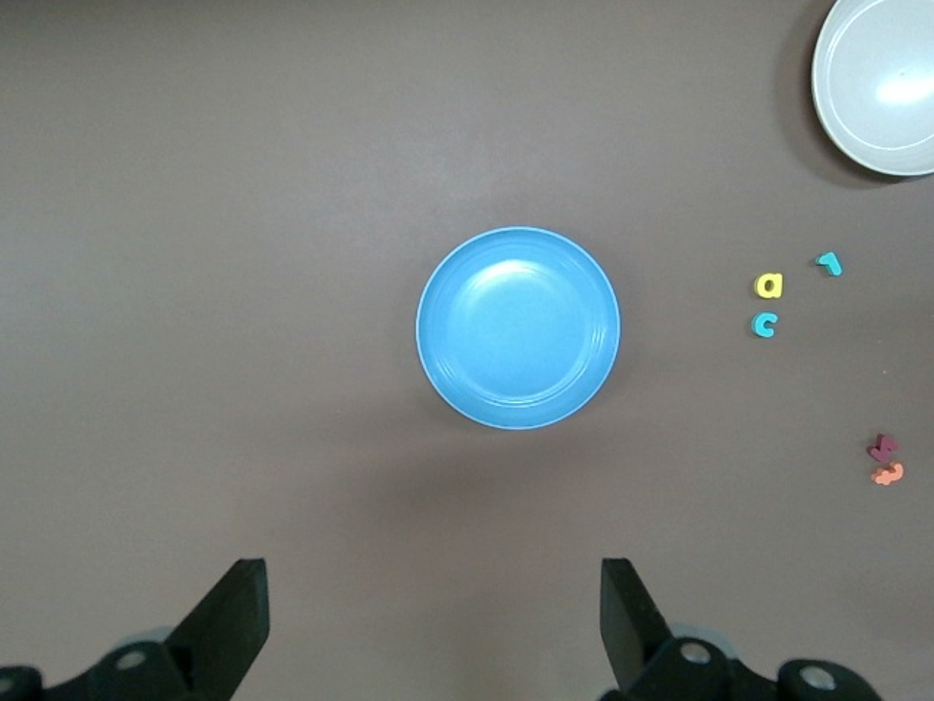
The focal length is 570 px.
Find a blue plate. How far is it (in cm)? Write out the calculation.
Pixel: (517, 324)
Opposite edges: (446, 256), (589, 399)
Apparent size = √((589 - 446)² + (399 - 256)²) = 202 px
Actual size ≈ 19.8 cm
Distance = focal length × actual size / apparent size = 570 × 19.8 / 202 = 55.9 cm
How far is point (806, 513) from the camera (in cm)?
60.6
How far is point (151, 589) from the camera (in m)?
0.60
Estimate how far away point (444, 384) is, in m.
0.56
